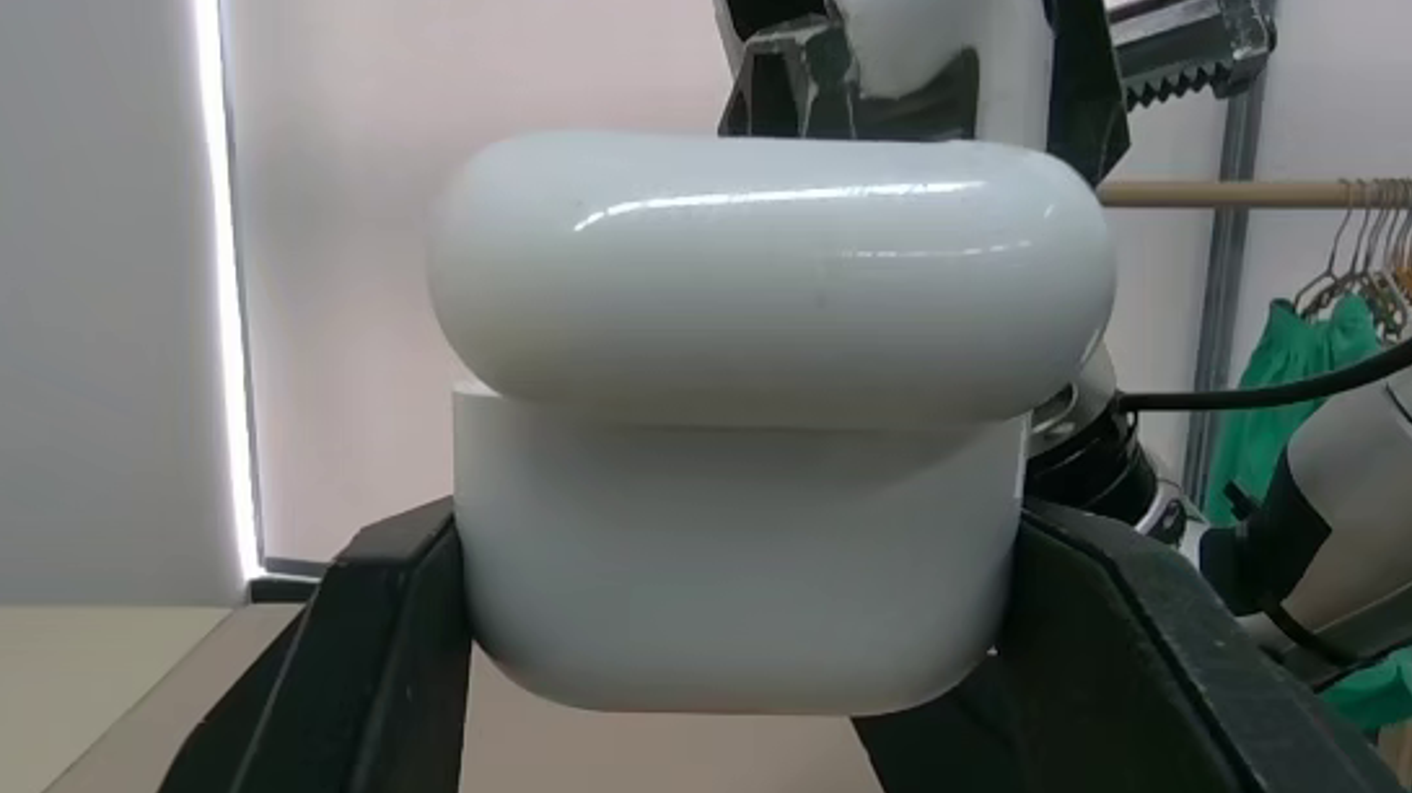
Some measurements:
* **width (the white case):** 4.9 centimetres.
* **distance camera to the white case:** 8.5 centimetres.
